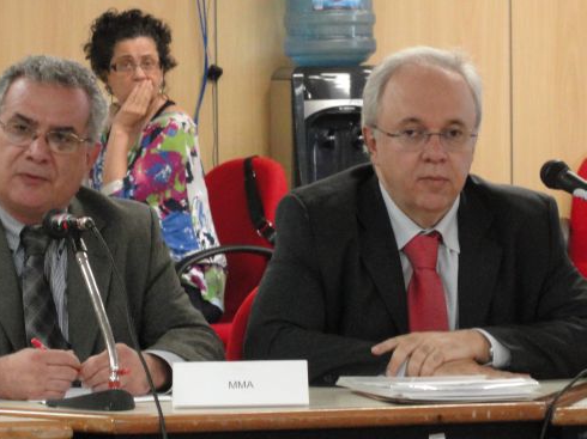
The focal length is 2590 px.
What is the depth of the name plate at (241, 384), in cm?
404.6
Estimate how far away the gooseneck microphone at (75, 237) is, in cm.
426.5
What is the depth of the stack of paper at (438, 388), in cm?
413.4
